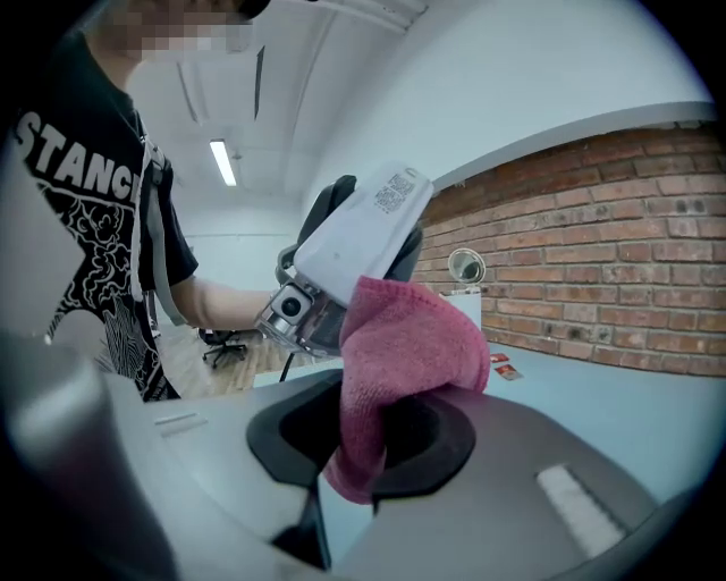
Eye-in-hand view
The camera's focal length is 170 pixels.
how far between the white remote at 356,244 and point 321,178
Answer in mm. 2643mm
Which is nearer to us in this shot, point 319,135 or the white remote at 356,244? the white remote at 356,244
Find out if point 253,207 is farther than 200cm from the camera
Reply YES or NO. YES
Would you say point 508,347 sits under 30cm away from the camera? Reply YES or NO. NO
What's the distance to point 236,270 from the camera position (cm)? 326.0cm
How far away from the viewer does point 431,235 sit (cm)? 81.9cm
